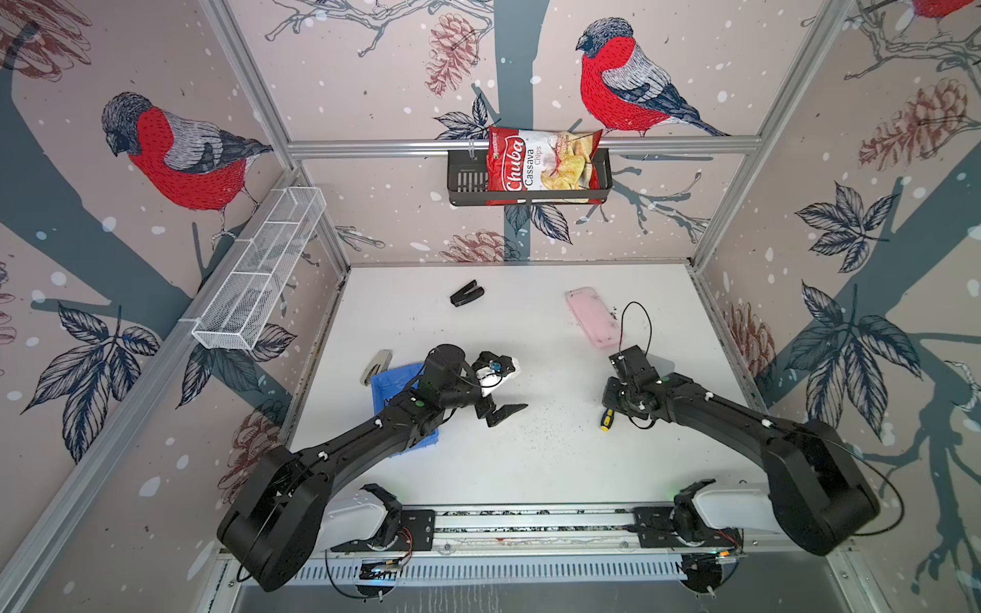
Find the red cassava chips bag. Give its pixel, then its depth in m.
(518, 160), 0.892 m
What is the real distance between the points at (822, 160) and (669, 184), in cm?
35.1
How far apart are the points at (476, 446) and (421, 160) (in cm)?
74.1
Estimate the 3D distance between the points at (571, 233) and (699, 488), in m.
0.782
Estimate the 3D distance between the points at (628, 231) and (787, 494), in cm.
88.3
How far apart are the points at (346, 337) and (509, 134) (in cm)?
71.2
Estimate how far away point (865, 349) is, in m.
0.691
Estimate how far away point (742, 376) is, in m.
1.020
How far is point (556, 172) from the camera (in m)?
0.894
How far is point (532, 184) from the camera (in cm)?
89.5
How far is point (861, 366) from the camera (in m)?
0.701
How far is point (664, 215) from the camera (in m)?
1.143
